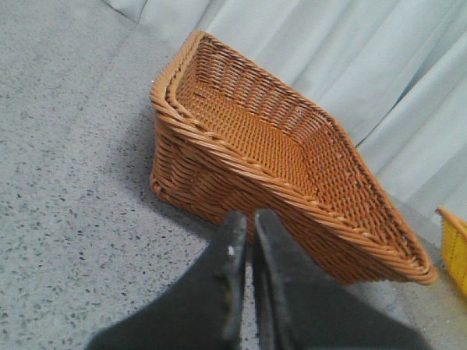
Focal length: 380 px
Query: The brown wicker basket at pixel [244, 143], left or right of the fingertips, and how much?
Result: Left 0.001 m.
Query: How far ahead, along the approach direction, is the brown wicker basket at pixel [244, 143] from the gripper fingers?
Result: Roughly 0.300 m.
